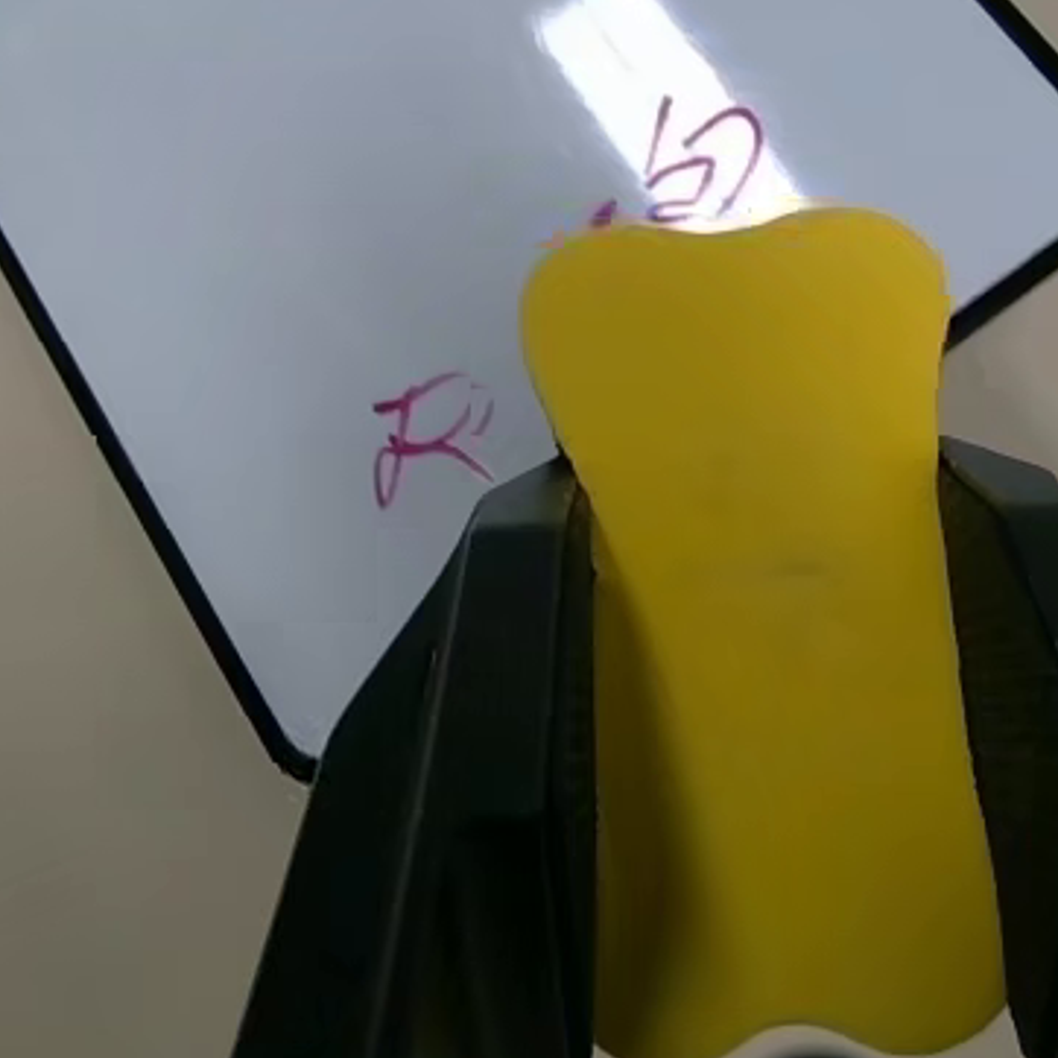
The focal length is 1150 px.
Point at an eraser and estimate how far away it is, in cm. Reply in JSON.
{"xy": [764, 623], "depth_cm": 8.8}
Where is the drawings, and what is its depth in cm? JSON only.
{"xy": [705, 153], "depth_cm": 22.3}
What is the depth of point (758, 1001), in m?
0.083
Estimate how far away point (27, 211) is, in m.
0.248
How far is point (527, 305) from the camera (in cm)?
9.8
